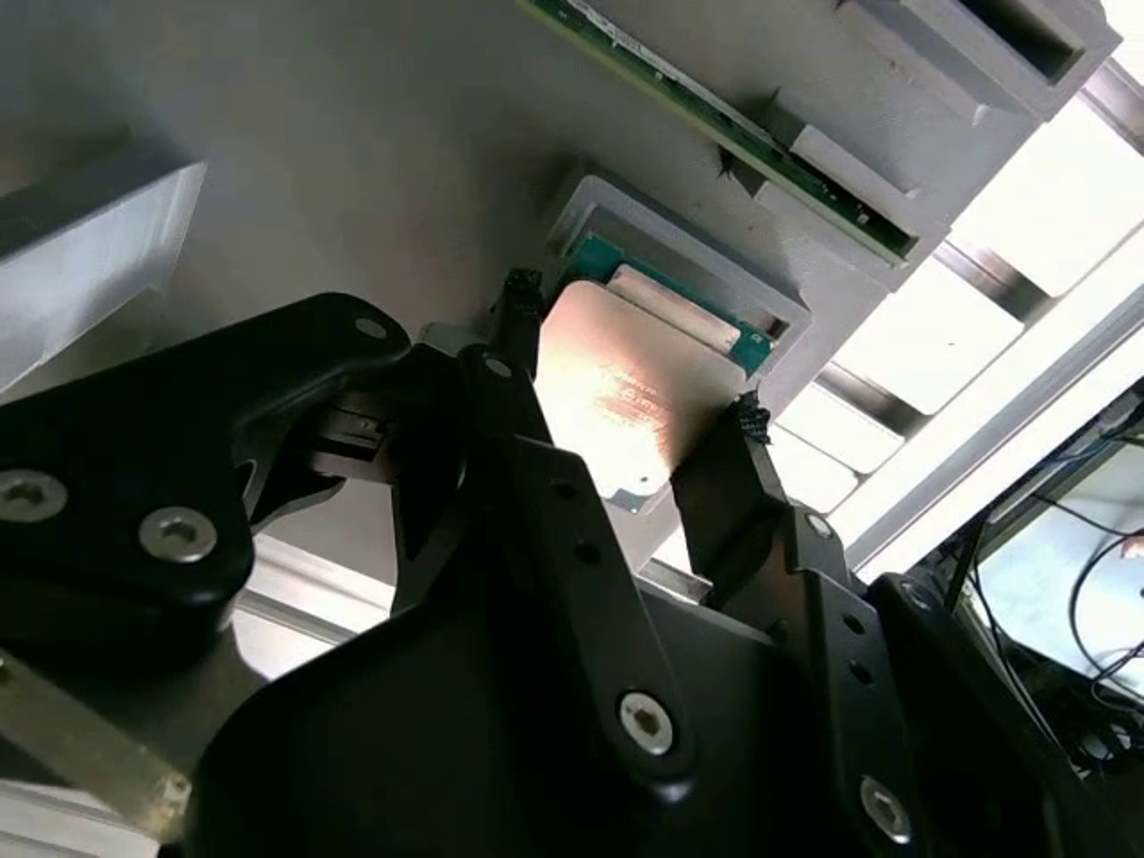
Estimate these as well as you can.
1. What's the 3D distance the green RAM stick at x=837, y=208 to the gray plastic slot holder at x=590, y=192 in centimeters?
5 cm
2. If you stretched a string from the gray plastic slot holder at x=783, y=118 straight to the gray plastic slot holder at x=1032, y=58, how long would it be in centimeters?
4 cm
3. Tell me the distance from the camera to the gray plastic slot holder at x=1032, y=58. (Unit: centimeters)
12 cm
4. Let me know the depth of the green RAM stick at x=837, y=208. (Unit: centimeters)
13 cm
